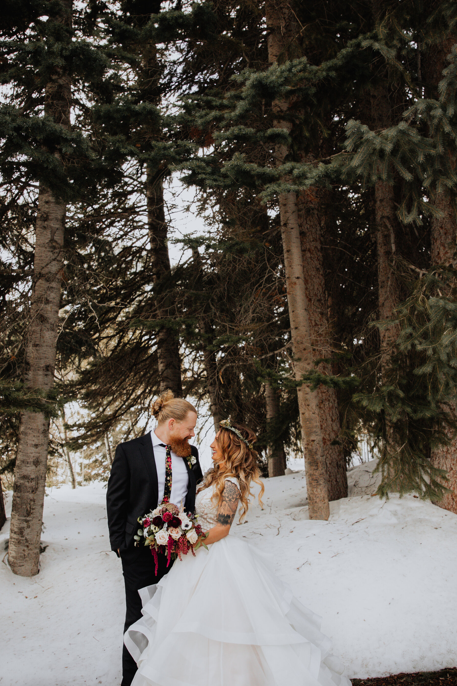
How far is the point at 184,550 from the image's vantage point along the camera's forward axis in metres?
3.40

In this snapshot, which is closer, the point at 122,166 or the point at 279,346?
the point at 122,166

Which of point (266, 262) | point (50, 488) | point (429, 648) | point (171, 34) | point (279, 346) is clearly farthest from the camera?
point (50, 488)

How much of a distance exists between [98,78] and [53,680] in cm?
592

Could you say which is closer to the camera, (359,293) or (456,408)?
(456,408)

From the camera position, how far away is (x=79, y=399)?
9628 millimetres

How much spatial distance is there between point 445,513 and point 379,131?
439cm

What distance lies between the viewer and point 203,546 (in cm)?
352

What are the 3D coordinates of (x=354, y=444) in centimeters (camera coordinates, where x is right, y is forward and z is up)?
(184, 776, -148)

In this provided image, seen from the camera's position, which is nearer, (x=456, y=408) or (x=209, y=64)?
(x=456, y=408)

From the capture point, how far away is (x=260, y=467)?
12.6 metres

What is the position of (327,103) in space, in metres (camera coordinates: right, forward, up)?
(1.23, 6.55, 2.98)

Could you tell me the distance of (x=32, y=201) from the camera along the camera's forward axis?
7189mm

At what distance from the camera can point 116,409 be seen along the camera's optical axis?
1003cm

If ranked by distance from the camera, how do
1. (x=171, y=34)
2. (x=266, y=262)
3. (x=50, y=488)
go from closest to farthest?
(x=171, y=34) → (x=266, y=262) → (x=50, y=488)

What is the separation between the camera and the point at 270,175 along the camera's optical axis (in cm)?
559

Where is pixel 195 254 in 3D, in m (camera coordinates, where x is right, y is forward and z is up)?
(-0.55, 8.47, 1.44)

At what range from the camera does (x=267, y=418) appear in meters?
11.9

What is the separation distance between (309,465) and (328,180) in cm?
331

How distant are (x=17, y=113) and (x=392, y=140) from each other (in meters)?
3.58

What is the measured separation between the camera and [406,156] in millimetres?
5310

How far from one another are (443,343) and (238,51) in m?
4.93

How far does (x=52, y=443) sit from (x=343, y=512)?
5316mm
